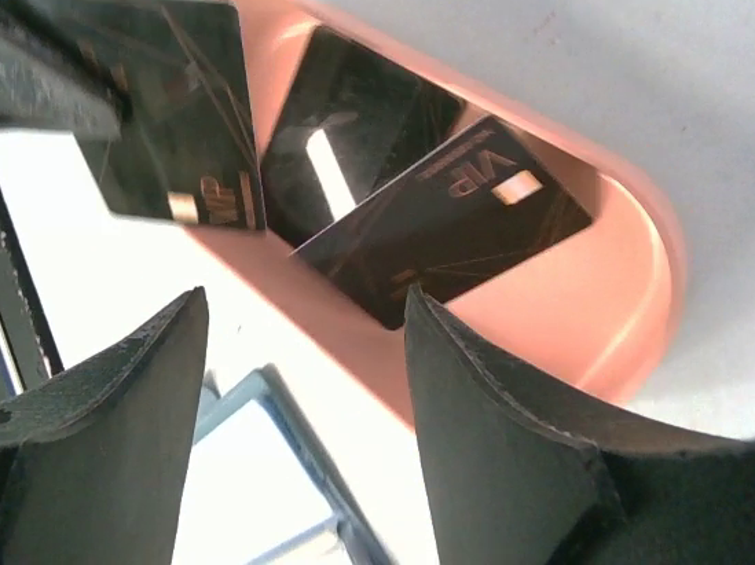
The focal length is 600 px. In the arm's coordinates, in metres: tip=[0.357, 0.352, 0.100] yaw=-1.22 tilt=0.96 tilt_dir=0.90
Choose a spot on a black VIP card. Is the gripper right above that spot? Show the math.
Black VIP card: at (477, 208)
Where the gripper would land: (440, 259)
Gap right in the picture ~ 0.013 m
Gap up in the picture ~ 0.019 m
Picture right, in the arm's axes = (cos(yaw), sin(yaw)) = (cos(-1.22), sin(-1.22)) = (0.344, -0.939)
Picture up, in the arm's axes = (-sin(yaw), cos(yaw)) = (0.939, 0.344)
Move = gap right * picture right + gap up * picture up = 0.013 * (0.344, -0.939) + 0.019 * (0.939, 0.344) = (0.022, -0.006) m
New position = tip + move = (0.357, 0.352) + (0.022, -0.006) = (0.379, 0.346) m
Distance to move = sqrt(0.022**2 + (-0.006)**2) = 0.023 m
Lined up (within 0.02 m)? 0.023 >= 0.02, so no
